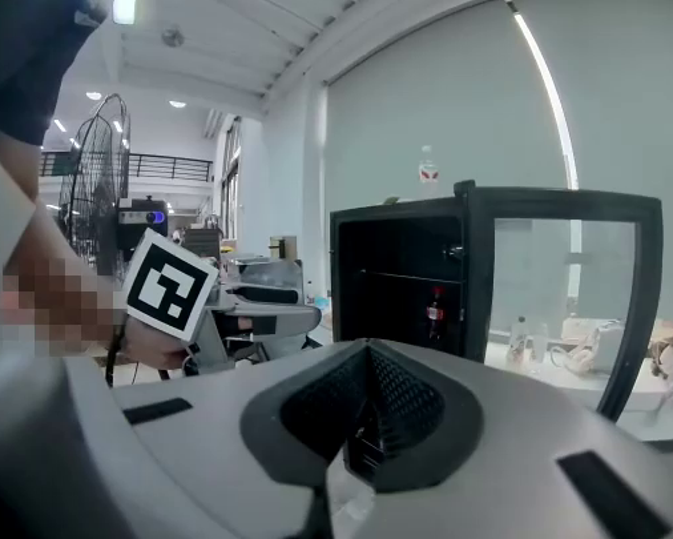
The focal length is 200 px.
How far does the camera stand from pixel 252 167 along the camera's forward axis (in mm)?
2795

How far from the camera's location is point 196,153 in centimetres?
587.1

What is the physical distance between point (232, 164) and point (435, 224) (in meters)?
6.432

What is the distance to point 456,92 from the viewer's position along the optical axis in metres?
0.758

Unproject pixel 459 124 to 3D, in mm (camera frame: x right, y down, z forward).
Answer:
(661, -800, 802)

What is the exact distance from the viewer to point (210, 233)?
107.52 inches

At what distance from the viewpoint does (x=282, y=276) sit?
1672mm

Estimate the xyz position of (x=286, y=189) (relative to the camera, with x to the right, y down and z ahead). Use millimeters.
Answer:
(-526, -802, 1950)

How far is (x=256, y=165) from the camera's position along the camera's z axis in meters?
2.652

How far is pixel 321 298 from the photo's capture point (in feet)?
6.064

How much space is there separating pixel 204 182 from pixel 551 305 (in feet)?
28.890

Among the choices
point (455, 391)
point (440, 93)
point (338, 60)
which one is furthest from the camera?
point (338, 60)

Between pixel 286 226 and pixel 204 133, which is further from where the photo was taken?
pixel 204 133

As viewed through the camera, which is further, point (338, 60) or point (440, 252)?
point (338, 60)

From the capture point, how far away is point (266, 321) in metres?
0.194

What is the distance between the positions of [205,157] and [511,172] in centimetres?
858.4

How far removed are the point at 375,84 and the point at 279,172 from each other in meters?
1.317

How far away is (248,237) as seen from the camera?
3075mm

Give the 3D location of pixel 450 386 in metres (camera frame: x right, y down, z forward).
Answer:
(0.042, 0.047, 0.065)

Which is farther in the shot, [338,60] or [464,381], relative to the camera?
[338,60]

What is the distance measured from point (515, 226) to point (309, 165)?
1687mm

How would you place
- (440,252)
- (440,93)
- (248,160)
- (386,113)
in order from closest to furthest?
(440,252)
(440,93)
(386,113)
(248,160)

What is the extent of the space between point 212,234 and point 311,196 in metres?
1.881
